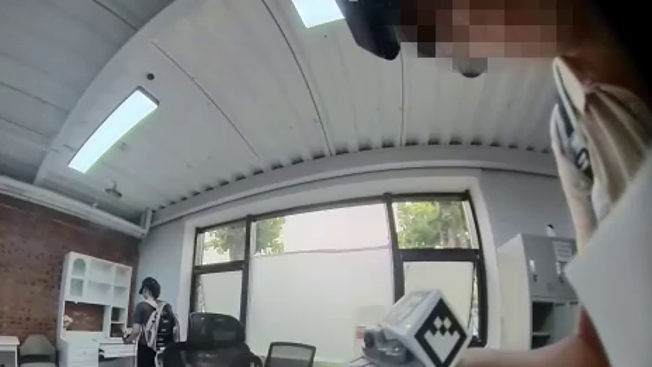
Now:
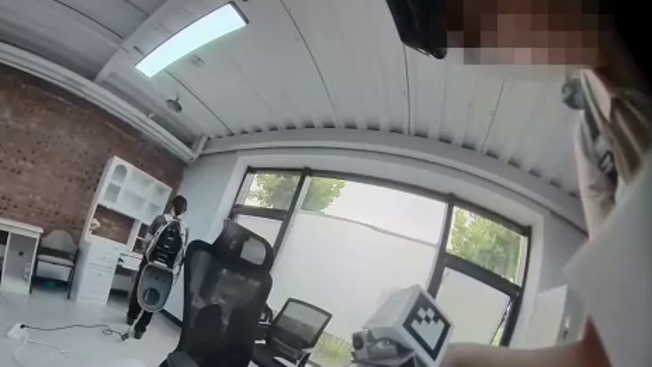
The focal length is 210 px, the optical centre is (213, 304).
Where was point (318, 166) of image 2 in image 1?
[259, 211]
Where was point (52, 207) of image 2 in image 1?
[22, 313]
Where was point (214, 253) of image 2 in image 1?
[190, 348]
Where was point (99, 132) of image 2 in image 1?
[50, 232]
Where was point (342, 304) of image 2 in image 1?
[321, 333]
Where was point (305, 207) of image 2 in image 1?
[259, 251]
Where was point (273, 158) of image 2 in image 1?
[216, 215]
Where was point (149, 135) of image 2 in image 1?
[98, 223]
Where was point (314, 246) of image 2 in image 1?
[278, 285]
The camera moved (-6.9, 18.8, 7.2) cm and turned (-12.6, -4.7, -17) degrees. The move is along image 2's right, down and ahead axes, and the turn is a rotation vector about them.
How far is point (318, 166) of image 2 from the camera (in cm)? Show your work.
In image 1: (259, 211)
Lens distortion: too large to triangulate
Estimated depth ≈ 213.6 cm
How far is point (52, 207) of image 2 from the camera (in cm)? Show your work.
In image 1: (22, 313)
Lens distortion: too large to triangulate
Estimated depth ≈ 220.8 cm
